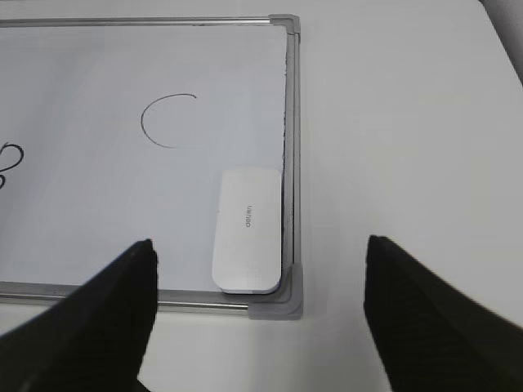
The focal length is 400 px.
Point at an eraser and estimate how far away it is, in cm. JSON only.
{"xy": [247, 231], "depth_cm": 37.4}
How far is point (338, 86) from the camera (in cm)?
52.8
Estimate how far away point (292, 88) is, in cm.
52.3
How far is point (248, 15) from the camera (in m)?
0.629
